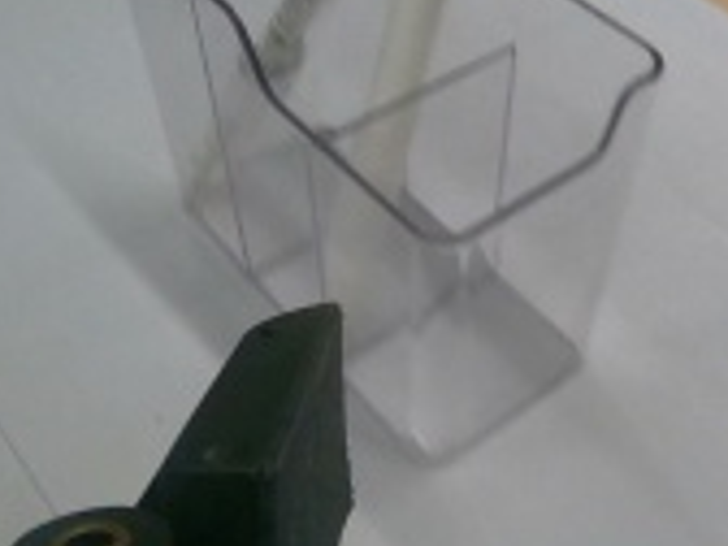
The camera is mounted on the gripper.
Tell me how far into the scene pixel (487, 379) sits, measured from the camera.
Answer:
~234 mm.
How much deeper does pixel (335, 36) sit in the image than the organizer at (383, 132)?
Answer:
~45 mm.
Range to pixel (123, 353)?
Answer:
~266 mm.
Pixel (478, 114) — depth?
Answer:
~228 mm.
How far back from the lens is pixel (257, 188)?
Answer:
~238 mm.
